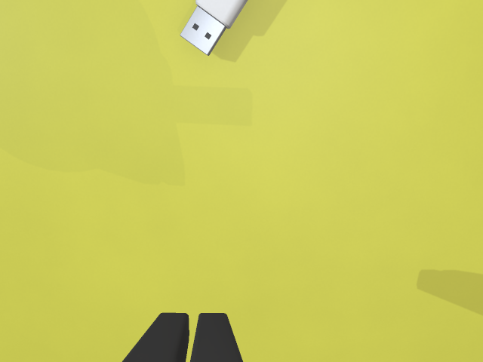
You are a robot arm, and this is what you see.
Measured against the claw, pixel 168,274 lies left.
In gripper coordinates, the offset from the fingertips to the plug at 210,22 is 0.2 centimetres to the right, 7.9 centimetres up and 6.1 centimetres forward.
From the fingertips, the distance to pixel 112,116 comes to 9.2 centimetres.
